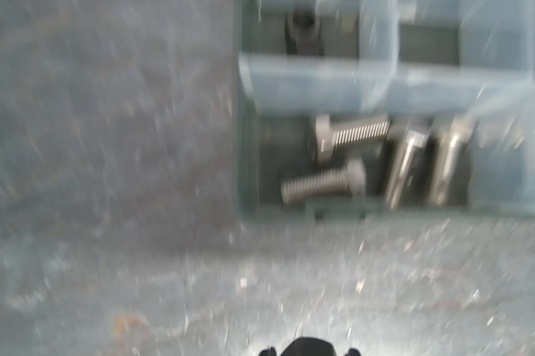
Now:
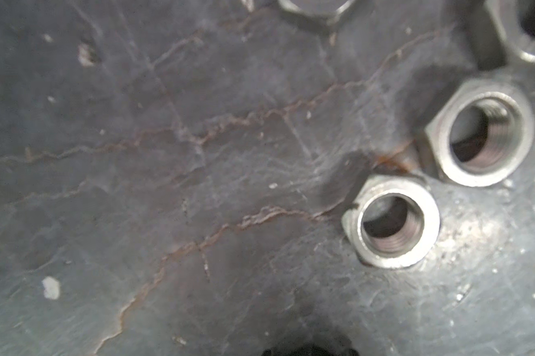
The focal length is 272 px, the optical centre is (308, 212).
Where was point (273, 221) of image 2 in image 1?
out of view
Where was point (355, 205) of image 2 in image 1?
out of view
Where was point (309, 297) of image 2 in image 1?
out of view
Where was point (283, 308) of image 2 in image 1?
out of view
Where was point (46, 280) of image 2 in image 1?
out of view
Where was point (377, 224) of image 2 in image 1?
out of view
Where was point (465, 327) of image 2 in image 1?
out of view
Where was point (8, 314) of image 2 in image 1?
out of view
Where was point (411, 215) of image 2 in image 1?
out of view
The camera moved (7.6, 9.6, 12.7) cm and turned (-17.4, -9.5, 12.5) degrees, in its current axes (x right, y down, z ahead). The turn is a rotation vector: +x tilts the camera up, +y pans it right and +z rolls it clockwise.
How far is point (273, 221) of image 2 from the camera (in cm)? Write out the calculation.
In image 1: out of view, so can't triangulate
Depth ≈ 8.5 cm
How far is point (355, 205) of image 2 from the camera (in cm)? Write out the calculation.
In image 1: out of view, so can't triangulate
Depth ≈ 7.0 cm
